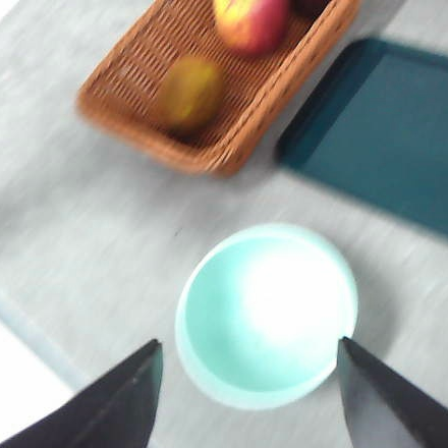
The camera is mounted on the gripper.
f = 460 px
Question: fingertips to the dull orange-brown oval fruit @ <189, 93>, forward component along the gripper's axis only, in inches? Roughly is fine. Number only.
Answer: 13

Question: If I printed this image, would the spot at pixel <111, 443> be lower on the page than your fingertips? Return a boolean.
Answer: True

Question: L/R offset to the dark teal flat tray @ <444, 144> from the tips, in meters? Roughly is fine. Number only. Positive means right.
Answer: 0.16

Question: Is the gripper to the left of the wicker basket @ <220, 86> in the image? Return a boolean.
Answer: False

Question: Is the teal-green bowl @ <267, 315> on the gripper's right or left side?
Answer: right

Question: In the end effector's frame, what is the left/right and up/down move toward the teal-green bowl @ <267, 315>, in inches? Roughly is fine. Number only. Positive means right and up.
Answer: (1, -4)

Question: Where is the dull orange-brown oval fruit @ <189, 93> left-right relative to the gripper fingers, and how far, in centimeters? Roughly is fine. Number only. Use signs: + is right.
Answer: -5

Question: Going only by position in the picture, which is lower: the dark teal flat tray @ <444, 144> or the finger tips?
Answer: The finger tips

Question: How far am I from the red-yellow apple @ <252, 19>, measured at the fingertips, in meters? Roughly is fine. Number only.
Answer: 0.37

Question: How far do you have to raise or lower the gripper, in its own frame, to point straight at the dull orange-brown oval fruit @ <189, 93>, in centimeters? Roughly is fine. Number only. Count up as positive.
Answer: 5

